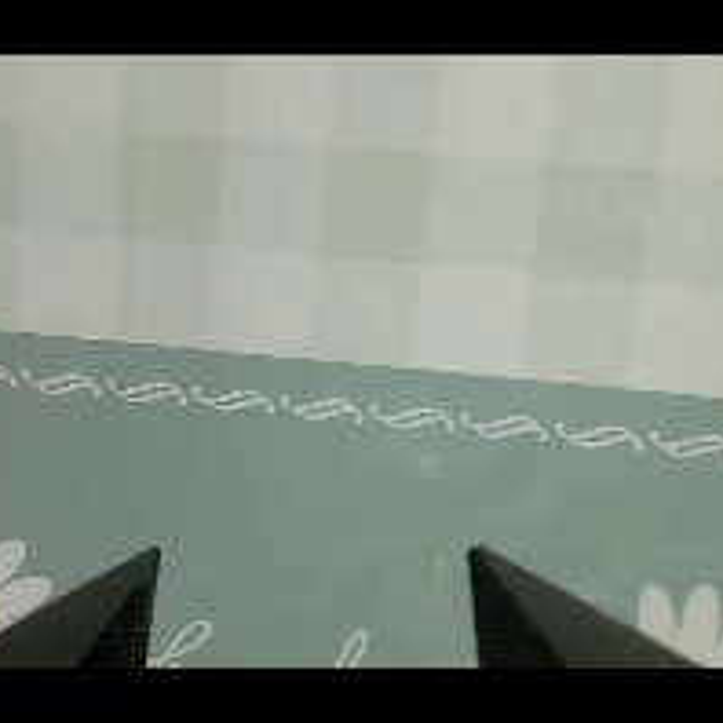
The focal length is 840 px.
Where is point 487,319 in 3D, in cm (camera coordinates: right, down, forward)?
(4.7, -1.6, 32.0)

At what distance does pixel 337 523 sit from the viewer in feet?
1.08

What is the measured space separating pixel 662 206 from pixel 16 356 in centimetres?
25.4

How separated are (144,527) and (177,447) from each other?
3.7cm

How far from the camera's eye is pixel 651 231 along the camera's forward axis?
314 mm

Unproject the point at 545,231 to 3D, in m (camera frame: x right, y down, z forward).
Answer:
(0.067, -0.047, 0.316)

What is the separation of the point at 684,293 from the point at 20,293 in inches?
9.99

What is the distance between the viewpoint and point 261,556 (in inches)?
13.15

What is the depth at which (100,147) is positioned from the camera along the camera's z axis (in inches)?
12.68

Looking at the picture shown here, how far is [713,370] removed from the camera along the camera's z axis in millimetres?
315

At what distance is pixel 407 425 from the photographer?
1.066 ft

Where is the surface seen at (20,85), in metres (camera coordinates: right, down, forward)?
(-0.131, -0.106, 0.321)

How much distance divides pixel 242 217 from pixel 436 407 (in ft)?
0.34

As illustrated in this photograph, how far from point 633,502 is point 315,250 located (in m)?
0.15

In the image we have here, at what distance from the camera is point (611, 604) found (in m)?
0.32

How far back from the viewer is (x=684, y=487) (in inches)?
12.54

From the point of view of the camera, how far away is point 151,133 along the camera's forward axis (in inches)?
12.62

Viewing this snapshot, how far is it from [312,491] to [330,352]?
5.6cm
